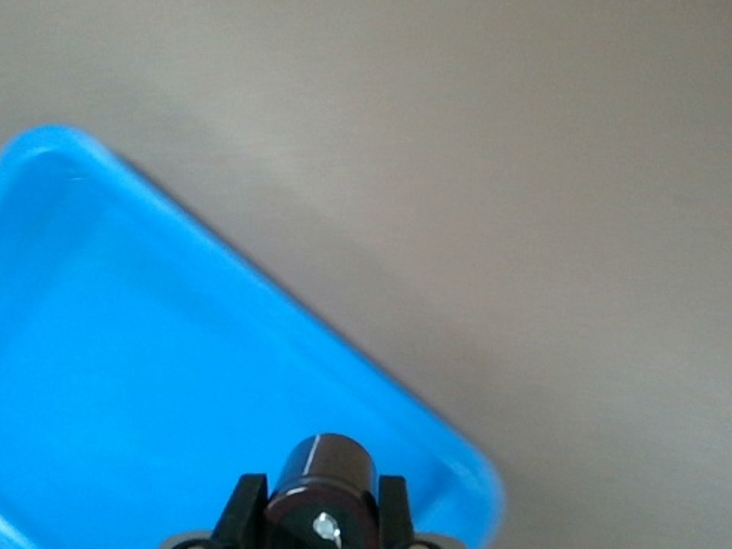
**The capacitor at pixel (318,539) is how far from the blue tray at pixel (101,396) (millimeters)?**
262 millimeters

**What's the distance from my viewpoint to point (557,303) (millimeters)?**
327 millimeters

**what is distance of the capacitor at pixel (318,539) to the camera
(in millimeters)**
128 millimeters

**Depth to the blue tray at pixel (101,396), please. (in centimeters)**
34.2 centimeters

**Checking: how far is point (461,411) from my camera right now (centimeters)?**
33.1 centimeters

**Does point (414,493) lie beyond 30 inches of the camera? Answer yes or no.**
no

